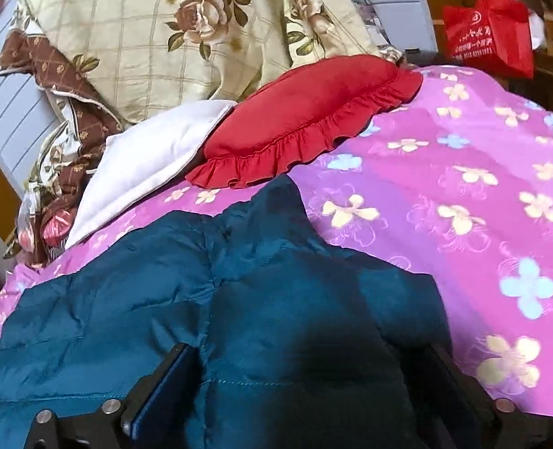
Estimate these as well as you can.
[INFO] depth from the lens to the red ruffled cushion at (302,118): 34.2 cm
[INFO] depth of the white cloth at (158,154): 44.4 cm
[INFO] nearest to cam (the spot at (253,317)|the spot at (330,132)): The spot at (253,317)
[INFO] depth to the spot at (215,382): 9.0 cm
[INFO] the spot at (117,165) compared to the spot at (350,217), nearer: The spot at (350,217)
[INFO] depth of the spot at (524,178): 18.0 cm
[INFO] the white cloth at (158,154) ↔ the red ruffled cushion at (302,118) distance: 25.8 cm
